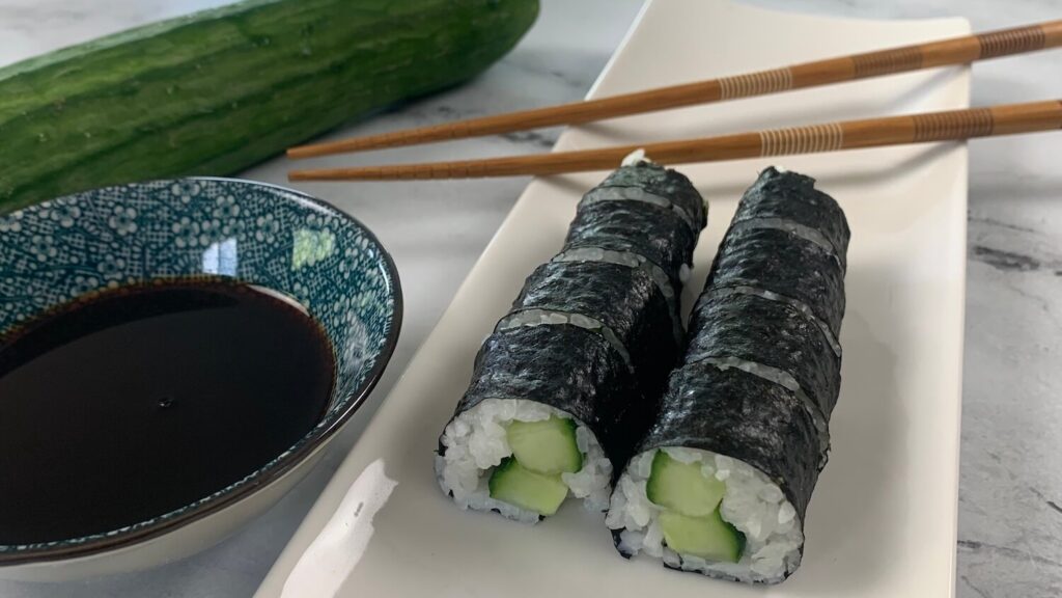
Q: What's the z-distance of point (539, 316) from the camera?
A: about 278 millimetres
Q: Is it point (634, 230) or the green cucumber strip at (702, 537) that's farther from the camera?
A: point (634, 230)
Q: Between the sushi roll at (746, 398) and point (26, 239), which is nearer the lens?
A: the sushi roll at (746, 398)
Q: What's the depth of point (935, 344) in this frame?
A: about 300 millimetres
